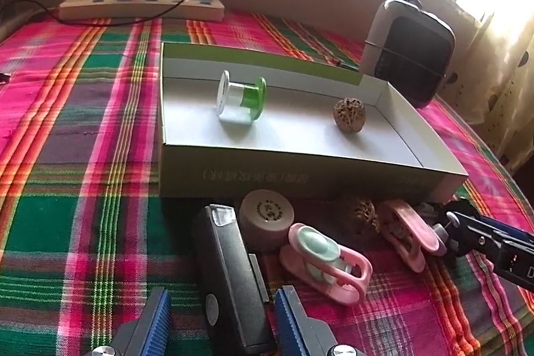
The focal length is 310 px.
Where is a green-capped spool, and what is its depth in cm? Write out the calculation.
Location: (240, 97)
Edge pixels: (217, 91), (264, 101)
Apparent span = sqrt((264 - 217)^2 + (101 - 91)^2) = 48 px
True span: about 3.4 cm
Distance = focal length * true span / apparent span = 310 * 3.4 / 48 = 22.0 cm
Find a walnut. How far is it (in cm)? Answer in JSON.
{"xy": [348, 116], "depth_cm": 23.1}
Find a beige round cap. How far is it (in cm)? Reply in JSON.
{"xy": [267, 216], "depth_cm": 14.5}
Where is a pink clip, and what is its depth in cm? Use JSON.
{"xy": [327, 260], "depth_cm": 13.1}
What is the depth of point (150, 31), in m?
0.336
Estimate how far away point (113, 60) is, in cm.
26.2
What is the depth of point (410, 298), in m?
0.151
